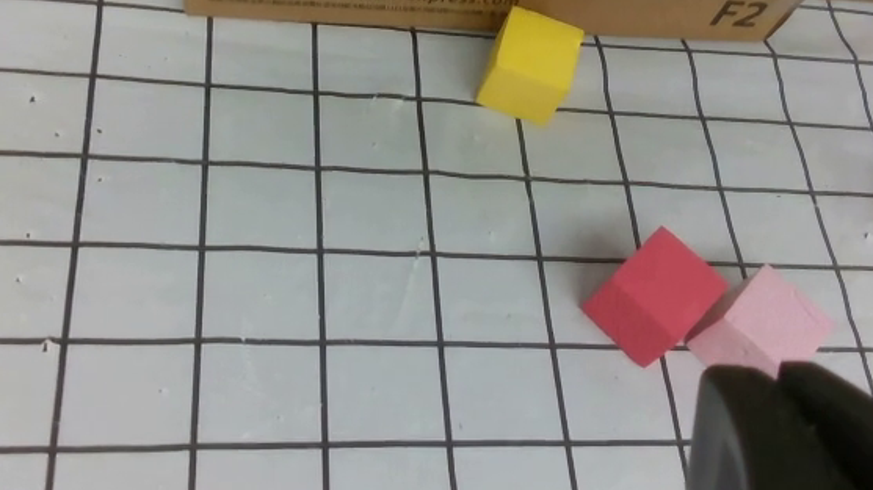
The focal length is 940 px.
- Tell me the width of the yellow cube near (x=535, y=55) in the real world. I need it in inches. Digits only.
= 1.4
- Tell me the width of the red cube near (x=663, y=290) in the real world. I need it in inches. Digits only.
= 1.9
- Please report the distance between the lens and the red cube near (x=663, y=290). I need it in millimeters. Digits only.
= 377
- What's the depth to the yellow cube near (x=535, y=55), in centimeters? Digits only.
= 42.4
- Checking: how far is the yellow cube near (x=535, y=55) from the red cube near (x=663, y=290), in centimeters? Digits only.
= 12.0
